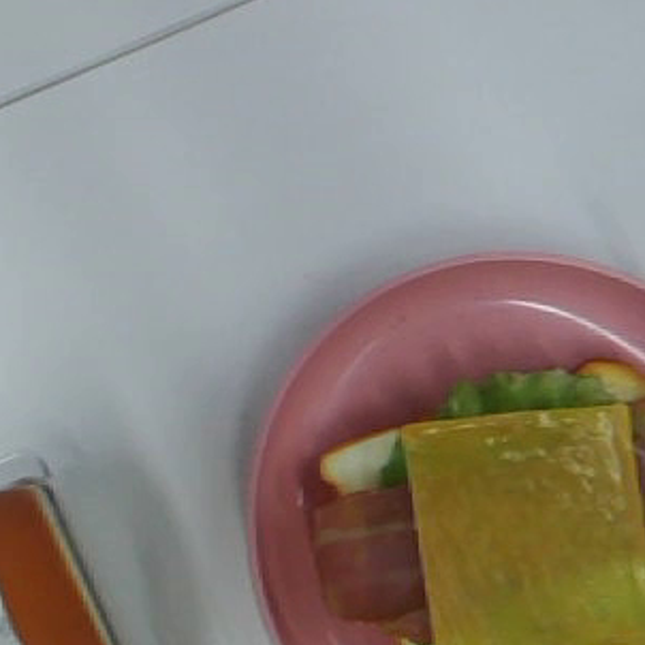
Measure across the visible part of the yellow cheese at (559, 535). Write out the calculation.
Actual size ≈ 7.8 cm
Endpoints: (422, 557), (642, 522)
Size in the image = √((642 − 422)² + (557 − 522)²) = 223 px
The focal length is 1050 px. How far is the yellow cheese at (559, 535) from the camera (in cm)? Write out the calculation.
Depth = focal length × actual size ÷ size in the image = 1050 × 7.8 ÷ 223 = 36.7 cm
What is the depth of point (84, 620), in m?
0.276
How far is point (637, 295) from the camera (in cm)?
40.0
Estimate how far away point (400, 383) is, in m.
0.417
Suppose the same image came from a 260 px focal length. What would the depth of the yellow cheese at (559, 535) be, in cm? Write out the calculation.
Depth = focal length × actual size ÷ size in the image = 260 × 7.8 ÷ 223 = 9.1 cm
